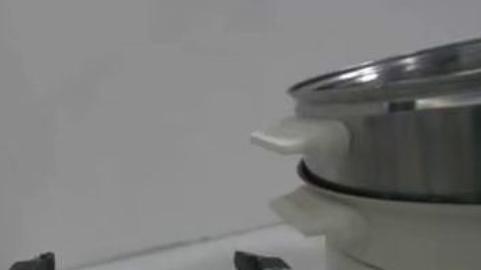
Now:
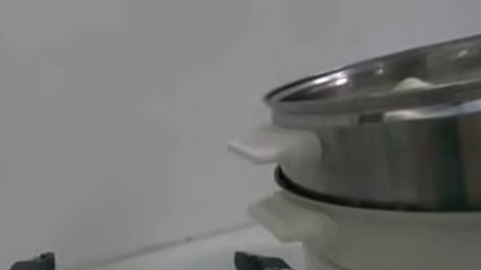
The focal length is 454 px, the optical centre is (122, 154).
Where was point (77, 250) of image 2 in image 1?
[84, 247]
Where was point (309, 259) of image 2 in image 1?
[330, 255]
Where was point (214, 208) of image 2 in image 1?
[231, 208]
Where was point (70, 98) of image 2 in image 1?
[88, 92]
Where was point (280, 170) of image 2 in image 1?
[304, 164]
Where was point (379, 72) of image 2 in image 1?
[410, 68]
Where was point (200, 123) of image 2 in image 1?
[219, 120]
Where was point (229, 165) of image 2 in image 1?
[247, 164]
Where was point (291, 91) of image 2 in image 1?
[317, 85]
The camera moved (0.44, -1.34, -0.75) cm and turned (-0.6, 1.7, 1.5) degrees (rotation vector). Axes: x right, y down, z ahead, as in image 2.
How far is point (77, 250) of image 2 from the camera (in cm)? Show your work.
Match in image 1: (84, 247)
Lens distortion: small
Without the rotation = (84, 247) rotated by (0.6, -1.7, -1.5) degrees = (73, 243)
Shift in y = 243 - 250 = -7 px, too small to triangulate
Depth by eye ≈ 70.3 cm
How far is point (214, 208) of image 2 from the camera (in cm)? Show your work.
Match in image 1: (231, 208)
Lens distortion: small
Without the rotation = (231, 208) rotated by (0.6, -1.7, -1.5) degrees = (218, 200)
Shift in y = 200 - 208 = -8 px, too small to triangulate
Depth by eye ≈ 69.9 cm
